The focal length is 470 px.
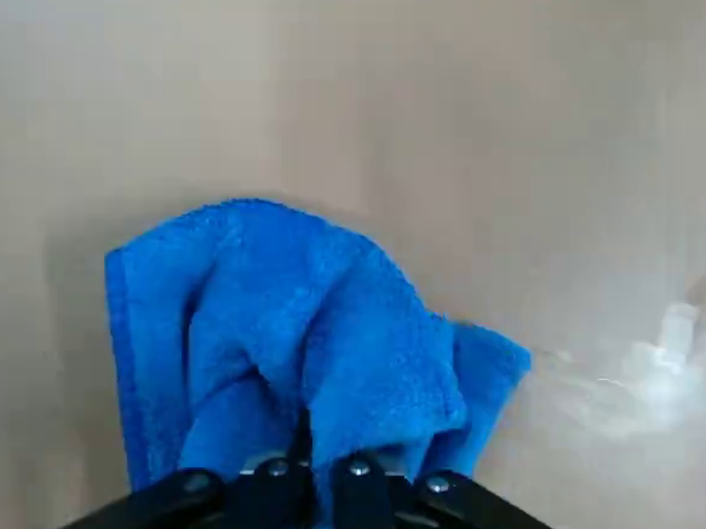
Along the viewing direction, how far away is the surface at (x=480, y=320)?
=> About 18 centimeters.
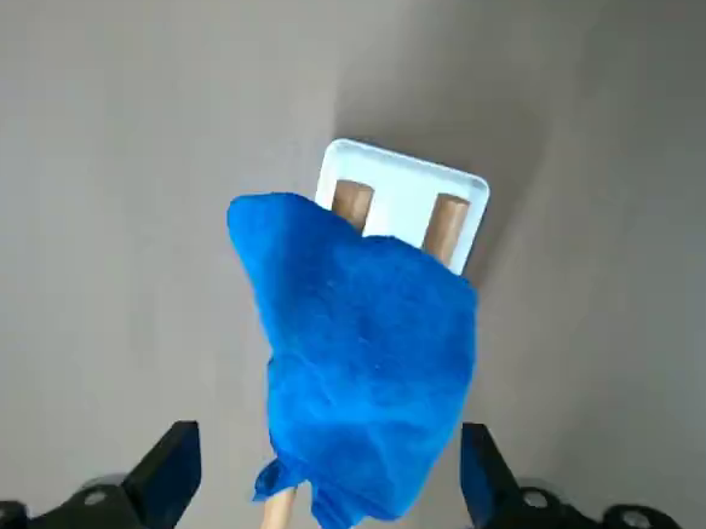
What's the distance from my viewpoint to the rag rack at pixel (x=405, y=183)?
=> About 31 centimeters.
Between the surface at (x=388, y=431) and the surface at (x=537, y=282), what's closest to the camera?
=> The surface at (x=388, y=431).
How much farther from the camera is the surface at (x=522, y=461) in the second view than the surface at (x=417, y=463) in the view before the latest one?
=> 23 centimeters.
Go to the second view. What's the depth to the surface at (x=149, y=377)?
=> About 40 centimeters.
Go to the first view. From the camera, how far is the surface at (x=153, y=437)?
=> About 15 centimeters.
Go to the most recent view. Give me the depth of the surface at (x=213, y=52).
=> About 31 centimeters.
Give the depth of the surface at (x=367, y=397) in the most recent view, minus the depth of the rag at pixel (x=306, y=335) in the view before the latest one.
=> 4 centimeters.
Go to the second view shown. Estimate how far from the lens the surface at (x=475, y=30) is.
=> About 28 centimeters.
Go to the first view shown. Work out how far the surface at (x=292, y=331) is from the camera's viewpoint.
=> About 14 centimeters.
